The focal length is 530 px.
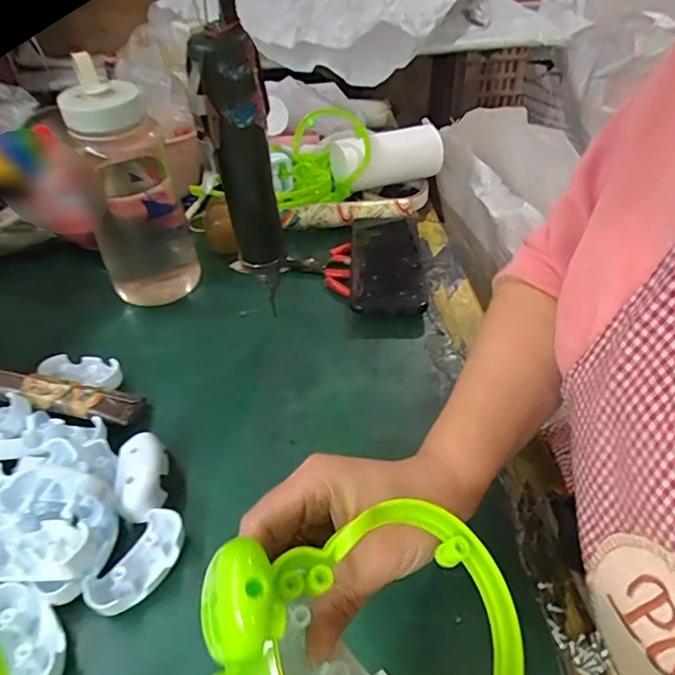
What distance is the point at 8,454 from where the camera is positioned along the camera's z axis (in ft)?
1.204

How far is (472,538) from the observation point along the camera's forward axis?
0.235m

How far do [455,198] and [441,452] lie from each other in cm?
58.9

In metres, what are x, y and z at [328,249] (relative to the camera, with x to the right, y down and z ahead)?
(-0.010, -0.101, 0.604)

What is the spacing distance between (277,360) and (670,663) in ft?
1.144

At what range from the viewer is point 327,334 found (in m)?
0.507

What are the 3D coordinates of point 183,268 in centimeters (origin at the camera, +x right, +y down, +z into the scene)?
(-16.1, -7.2, 55.1)

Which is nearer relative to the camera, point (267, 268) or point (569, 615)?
point (569, 615)

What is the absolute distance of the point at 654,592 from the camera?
22.3 centimetres

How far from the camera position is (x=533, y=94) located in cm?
114.3

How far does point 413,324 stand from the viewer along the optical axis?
511 mm

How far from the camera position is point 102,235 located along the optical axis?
504 millimetres

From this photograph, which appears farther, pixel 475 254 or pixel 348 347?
pixel 475 254

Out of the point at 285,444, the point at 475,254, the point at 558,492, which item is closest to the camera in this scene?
the point at 558,492

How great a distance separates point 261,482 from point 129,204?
28.8cm

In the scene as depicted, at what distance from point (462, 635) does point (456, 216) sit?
0.619 meters

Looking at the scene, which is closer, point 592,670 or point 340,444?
point 592,670

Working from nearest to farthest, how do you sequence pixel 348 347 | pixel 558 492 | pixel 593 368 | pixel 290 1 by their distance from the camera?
pixel 593 368, pixel 558 492, pixel 348 347, pixel 290 1

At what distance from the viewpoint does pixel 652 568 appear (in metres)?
0.223

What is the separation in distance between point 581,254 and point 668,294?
5.9 centimetres

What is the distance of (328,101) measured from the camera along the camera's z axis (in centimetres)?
81.3

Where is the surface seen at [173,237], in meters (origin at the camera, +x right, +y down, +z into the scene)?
(-0.175, -0.107, 0.562)

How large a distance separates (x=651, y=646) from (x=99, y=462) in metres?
0.344
